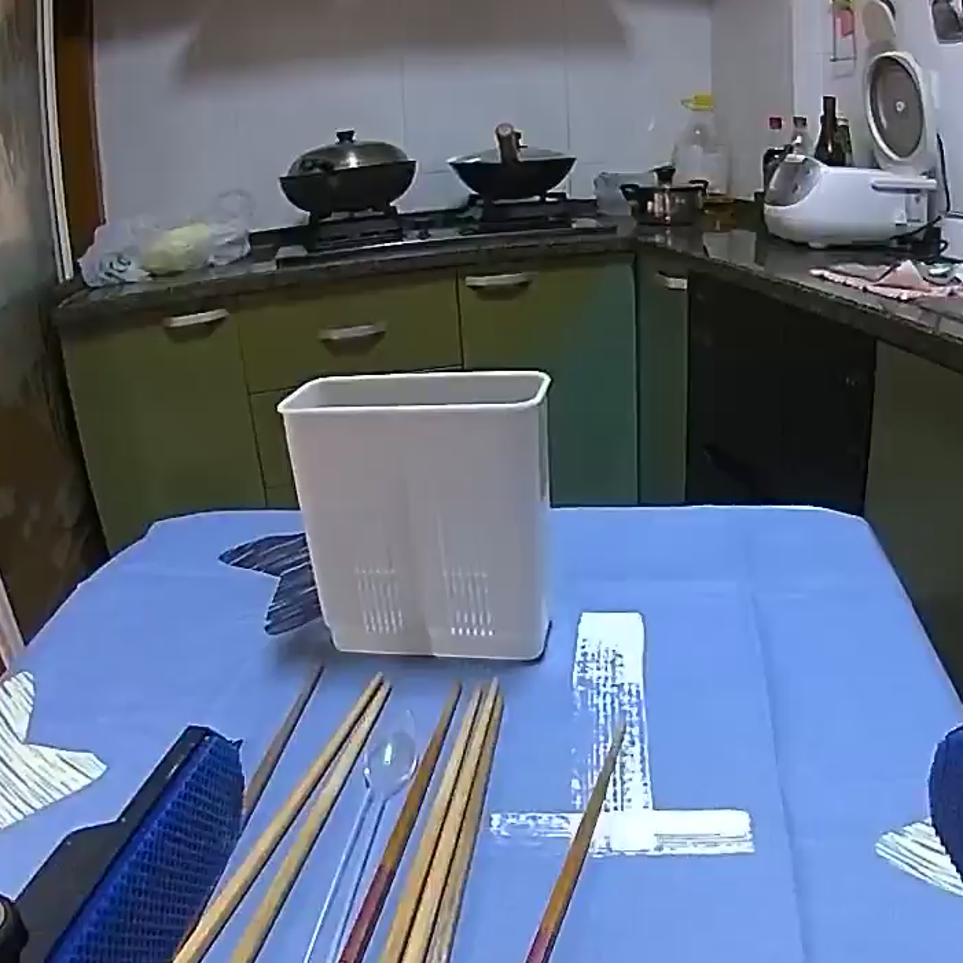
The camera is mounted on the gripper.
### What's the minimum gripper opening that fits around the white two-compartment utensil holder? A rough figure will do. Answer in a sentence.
The width across the white two-compartment utensil holder works out to 141 millimeters.

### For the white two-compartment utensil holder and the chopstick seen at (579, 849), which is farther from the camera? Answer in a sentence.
When the white two-compartment utensil holder and the chopstick seen at (579, 849) are compared by camera distance, the farther is the white two-compartment utensil holder.

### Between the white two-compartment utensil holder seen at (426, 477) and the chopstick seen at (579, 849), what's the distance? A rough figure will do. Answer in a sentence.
The white two-compartment utensil holder seen at (426, 477) and the chopstick seen at (579, 849) sit about 208 millimeters from each other.

